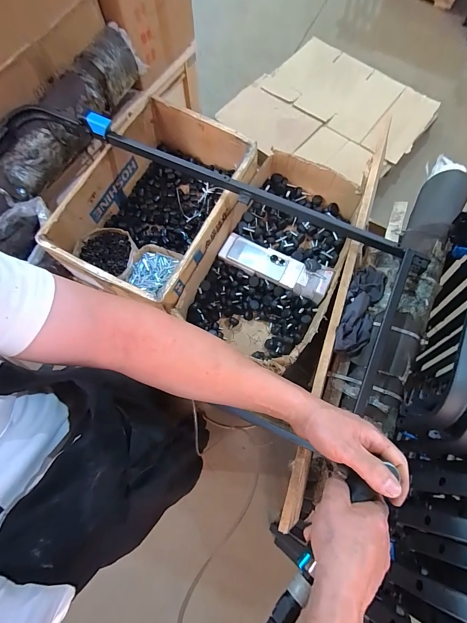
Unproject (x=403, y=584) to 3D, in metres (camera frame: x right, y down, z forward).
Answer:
(0.283, 0.454, 0.450)

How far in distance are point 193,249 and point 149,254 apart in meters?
0.165

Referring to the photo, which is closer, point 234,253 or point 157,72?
point 234,253

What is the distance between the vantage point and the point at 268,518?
124.2cm

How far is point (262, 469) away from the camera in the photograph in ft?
4.245

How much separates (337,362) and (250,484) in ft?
2.994

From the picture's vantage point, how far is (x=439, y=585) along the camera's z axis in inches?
15.01

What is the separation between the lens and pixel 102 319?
1.109 ft

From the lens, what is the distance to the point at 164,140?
0.941 metres

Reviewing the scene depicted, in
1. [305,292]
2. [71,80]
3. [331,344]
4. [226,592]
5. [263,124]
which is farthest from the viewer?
[263,124]

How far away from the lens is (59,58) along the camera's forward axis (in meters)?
0.872

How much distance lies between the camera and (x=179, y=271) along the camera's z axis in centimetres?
70.1

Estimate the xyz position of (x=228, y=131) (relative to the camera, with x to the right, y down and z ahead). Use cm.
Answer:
(-1.1, -48.4, 83.4)

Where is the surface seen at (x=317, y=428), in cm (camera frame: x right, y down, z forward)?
(10.4, 14.5, 35.1)

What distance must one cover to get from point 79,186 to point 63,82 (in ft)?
1.112

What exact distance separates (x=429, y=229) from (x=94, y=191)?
86.4 cm

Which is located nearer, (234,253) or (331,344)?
(331,344)

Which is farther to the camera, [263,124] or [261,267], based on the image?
[263,124]

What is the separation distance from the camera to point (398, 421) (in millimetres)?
564

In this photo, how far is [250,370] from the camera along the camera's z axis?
0.371 m

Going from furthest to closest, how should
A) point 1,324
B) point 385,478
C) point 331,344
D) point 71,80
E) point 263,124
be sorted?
point 263,124, point 71,80, point 331,344, point 385,478, point 1,324

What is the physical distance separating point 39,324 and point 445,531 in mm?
591

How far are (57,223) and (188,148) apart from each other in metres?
0.438
